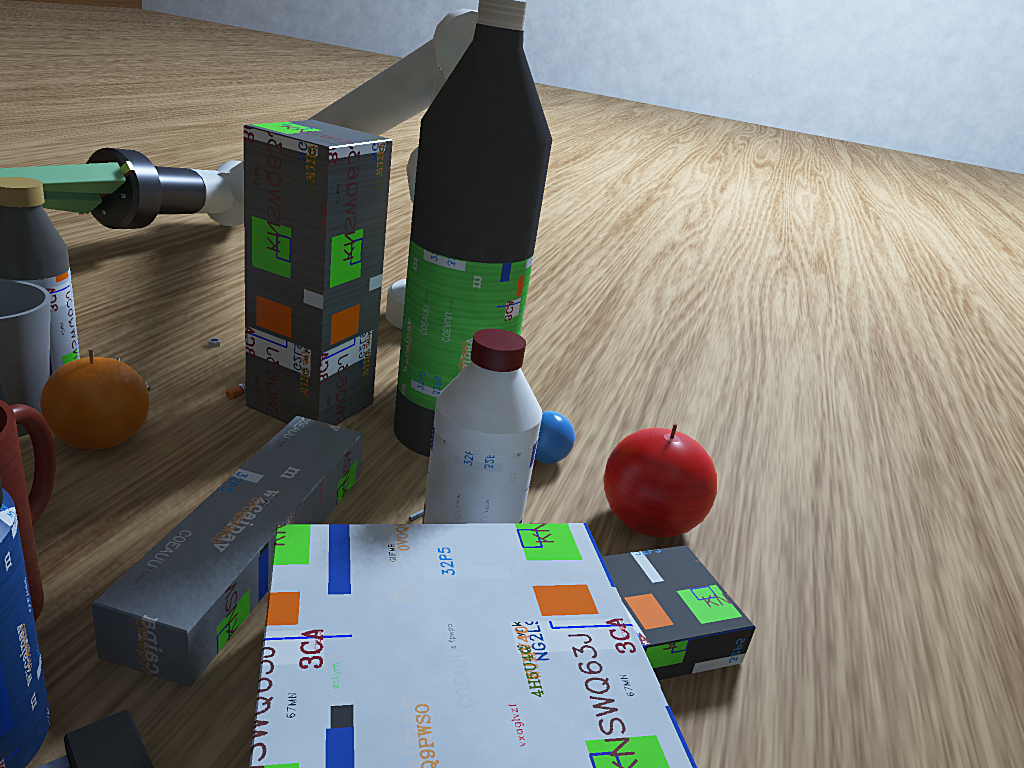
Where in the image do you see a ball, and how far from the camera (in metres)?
(554, 438), 0.565 metres

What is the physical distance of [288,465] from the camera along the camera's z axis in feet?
1.555

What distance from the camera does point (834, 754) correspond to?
38.3 cm

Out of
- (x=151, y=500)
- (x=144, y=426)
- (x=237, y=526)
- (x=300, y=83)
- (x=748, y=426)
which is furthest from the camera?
(x=300, y=83)

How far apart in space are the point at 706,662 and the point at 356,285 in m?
0.341

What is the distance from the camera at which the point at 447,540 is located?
386 millimetres

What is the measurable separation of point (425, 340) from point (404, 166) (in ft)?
3.387

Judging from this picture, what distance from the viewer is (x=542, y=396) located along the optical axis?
0.689 meters

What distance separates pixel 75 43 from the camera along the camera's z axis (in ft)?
7.870

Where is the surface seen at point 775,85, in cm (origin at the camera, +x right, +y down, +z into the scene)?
(111.3, -126.1, 324.0)

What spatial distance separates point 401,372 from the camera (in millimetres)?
568

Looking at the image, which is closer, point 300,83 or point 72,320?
point 72,320

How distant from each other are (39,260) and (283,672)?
38.6 cm

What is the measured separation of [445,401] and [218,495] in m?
0.140

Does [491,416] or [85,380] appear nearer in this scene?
[491,416]

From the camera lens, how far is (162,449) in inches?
20.93

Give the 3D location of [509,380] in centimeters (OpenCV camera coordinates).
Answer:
(-0.1, -0.2, 42.7)

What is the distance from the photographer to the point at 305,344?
1.796 feet
